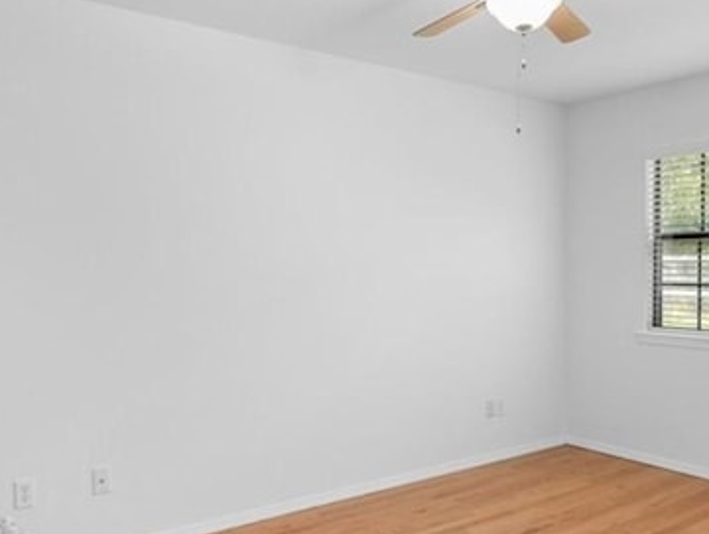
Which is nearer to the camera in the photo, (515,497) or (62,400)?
(62,400)

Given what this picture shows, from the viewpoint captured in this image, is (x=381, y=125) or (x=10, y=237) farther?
(x=381, y=125)

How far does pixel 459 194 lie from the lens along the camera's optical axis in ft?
14.8

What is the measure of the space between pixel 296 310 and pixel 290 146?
0.89 m

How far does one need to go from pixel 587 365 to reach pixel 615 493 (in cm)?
120

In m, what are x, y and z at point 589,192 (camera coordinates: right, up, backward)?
(1.71, 0.54, -4.95)

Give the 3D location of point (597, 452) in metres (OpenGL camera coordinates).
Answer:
(1.73, -1.31, -4.82)

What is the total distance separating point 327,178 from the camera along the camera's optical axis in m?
3.89

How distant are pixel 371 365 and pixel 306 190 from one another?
1.10 meters

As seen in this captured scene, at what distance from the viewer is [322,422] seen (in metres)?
3.88

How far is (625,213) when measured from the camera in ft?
15.5

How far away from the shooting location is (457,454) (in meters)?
4.46

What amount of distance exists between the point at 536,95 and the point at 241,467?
3155 mm

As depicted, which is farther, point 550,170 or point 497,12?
point 550,170

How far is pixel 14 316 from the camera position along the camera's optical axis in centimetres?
298

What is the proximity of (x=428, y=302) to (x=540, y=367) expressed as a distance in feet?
3.95

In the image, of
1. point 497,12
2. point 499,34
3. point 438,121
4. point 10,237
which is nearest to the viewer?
point 497,12

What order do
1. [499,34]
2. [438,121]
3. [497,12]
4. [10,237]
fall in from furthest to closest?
[438,121]
[499,34]
[10,237]
[497,12]

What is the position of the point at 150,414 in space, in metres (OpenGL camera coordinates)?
(-0.96, -0.70, -3.31)

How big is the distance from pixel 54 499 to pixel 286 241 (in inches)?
64.6

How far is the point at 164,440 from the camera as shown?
11.0ft

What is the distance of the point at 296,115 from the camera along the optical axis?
149 inches

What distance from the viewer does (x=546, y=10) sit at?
7.47 ft
